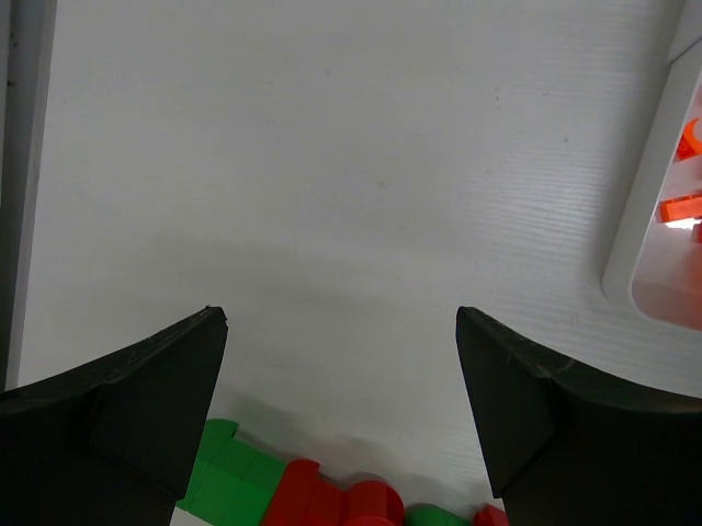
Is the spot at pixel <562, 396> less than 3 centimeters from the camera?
nope
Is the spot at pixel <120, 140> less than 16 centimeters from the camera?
nope
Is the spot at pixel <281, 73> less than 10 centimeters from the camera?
nope
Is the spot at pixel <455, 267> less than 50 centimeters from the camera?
yep
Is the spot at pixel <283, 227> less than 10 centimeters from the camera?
nope
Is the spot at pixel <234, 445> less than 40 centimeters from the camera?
yep
